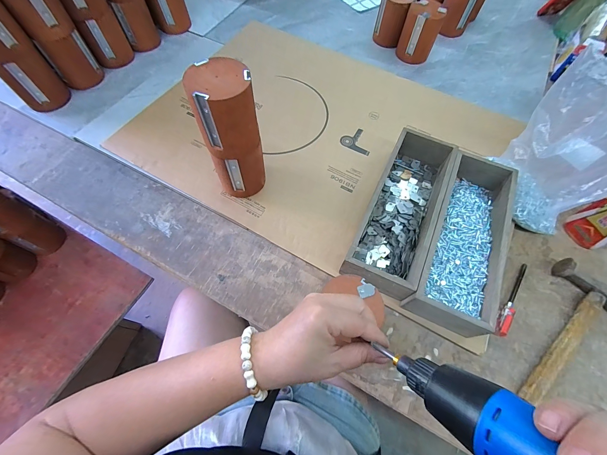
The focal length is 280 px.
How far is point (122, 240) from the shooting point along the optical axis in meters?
0.449

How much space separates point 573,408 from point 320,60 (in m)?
0.734

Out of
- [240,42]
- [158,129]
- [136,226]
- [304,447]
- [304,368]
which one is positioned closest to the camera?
[304,368]

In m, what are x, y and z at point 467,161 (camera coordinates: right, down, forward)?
(0.291, -0.117, 0.491)

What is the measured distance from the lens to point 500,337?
400 mm

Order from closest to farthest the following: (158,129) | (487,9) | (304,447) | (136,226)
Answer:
(304,447), (136,226), (158,129), (487,9)

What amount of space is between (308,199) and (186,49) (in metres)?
0.525

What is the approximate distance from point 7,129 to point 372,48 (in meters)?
0.827

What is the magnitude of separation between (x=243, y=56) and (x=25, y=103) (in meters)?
0.470

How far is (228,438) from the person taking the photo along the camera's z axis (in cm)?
32.0

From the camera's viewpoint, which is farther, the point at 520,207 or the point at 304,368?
the point at 520,207

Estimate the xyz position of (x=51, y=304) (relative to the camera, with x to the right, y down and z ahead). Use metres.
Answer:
(-0.564, 0.173, 0.618)

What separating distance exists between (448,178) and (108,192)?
22.95 inches

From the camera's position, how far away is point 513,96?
0.633m

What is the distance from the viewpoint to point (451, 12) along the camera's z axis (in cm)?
69.2

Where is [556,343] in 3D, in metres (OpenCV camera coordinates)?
(0.358, 0.164, 0.391)

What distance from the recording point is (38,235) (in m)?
0.647

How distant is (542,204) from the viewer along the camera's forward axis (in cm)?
46.4

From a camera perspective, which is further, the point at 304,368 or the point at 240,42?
the point at 240,42

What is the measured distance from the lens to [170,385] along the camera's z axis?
230 millimetres

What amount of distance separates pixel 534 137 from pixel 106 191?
71.7 centimetres

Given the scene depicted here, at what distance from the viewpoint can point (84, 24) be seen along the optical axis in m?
0.550

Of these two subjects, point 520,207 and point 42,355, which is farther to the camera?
point 42,355
